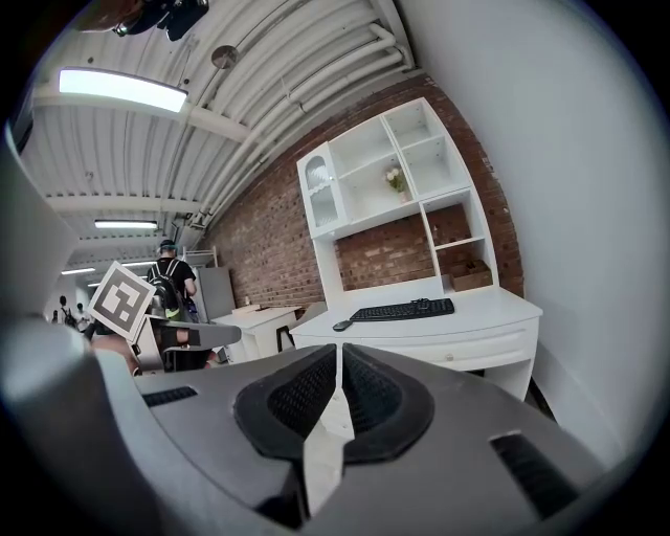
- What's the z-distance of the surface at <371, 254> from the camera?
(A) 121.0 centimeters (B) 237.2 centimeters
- A
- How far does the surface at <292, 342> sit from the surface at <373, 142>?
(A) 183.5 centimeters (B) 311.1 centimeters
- A
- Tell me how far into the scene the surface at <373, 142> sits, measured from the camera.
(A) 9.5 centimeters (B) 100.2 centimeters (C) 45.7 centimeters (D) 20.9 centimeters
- B
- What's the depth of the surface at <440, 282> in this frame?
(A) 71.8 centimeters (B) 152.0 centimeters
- A
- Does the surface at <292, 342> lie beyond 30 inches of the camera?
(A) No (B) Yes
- B
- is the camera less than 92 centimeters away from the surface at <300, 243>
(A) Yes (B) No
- B
